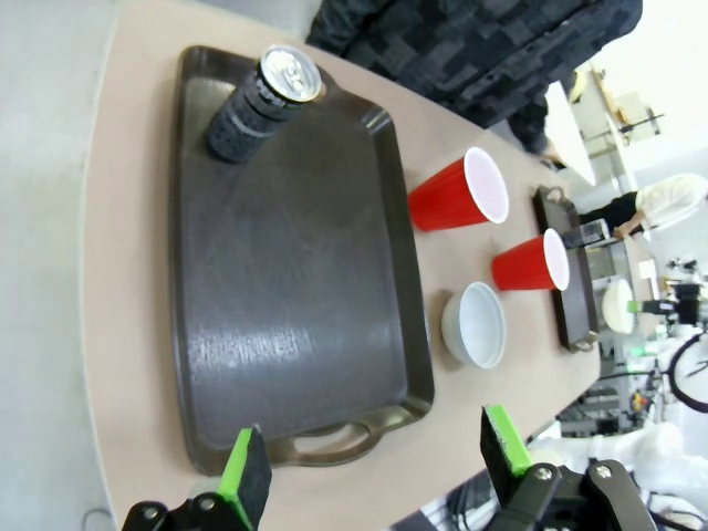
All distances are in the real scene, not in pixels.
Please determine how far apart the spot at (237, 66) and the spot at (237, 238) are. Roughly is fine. 0.19 meters
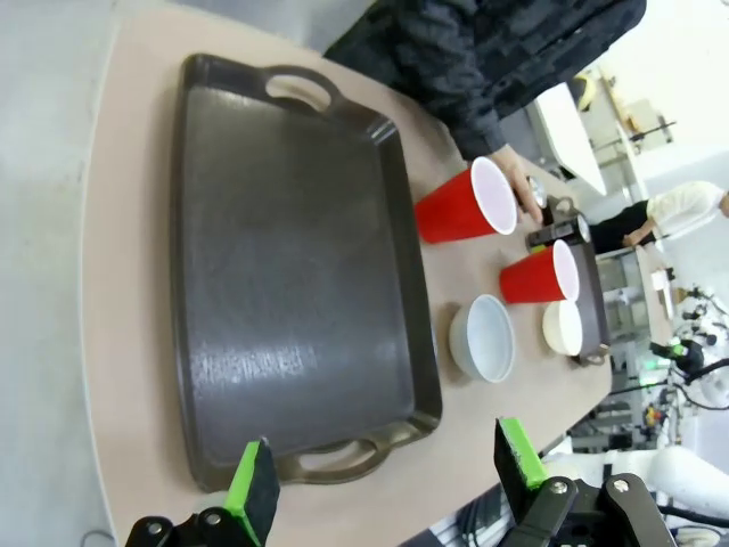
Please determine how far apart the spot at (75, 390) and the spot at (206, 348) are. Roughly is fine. 0.71 meters
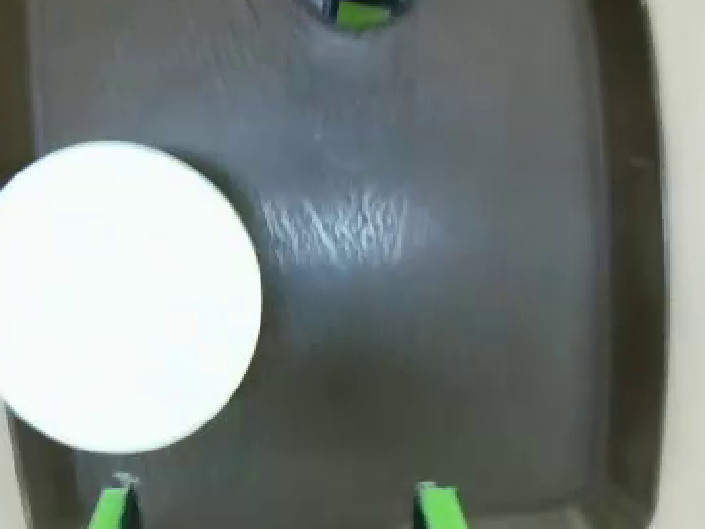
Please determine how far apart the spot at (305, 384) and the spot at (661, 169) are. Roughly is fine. 0.18 meters
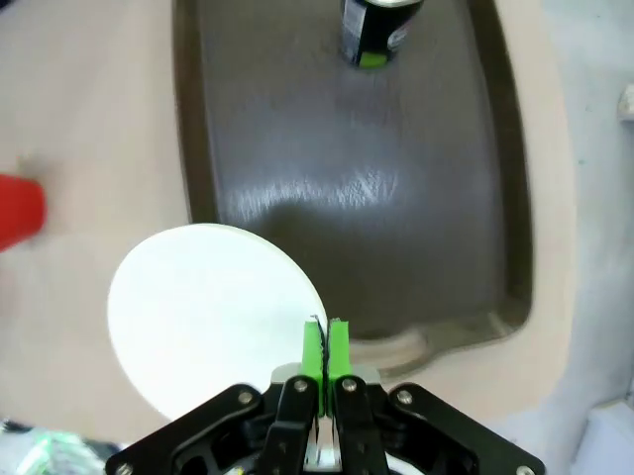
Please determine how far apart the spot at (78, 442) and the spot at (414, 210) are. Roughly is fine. 0.74 meters
